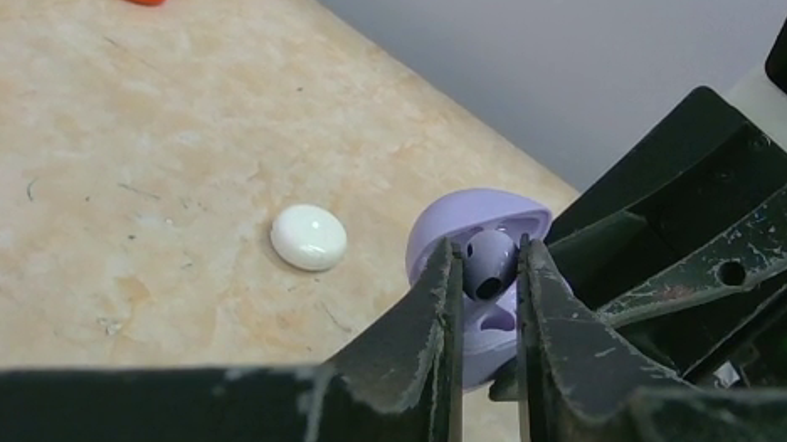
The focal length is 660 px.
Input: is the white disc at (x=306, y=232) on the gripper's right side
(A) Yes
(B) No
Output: B
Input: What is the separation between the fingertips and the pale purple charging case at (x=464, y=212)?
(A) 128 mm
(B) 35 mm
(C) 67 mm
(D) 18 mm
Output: D
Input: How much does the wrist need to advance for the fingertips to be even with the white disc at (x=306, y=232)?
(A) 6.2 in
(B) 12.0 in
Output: A
